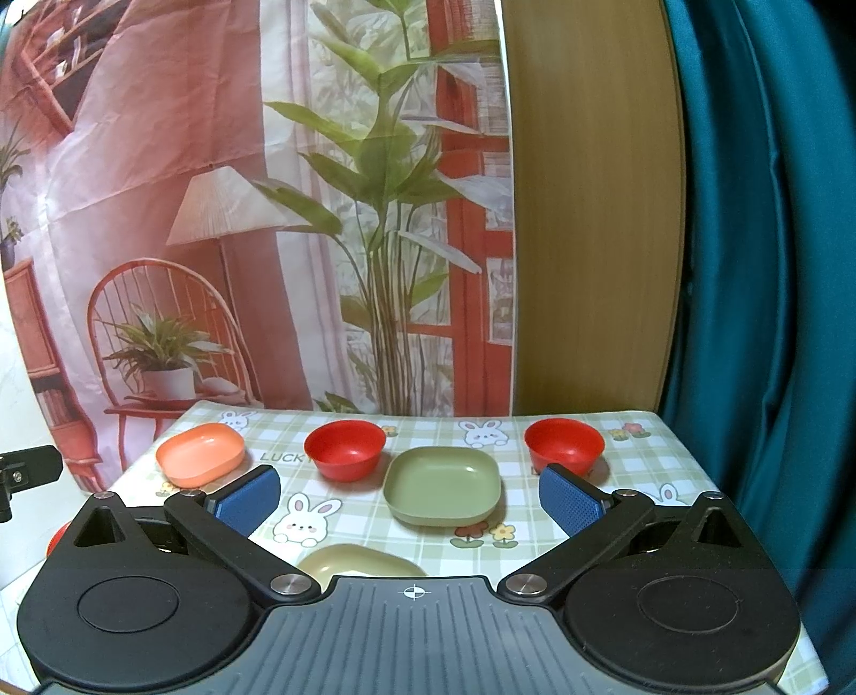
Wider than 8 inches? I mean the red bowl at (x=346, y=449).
No.
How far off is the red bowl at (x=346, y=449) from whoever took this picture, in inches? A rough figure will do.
23 inches.
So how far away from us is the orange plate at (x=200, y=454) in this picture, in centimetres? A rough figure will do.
59 centimetres.
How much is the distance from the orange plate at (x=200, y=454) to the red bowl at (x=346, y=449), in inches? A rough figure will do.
10 inches.
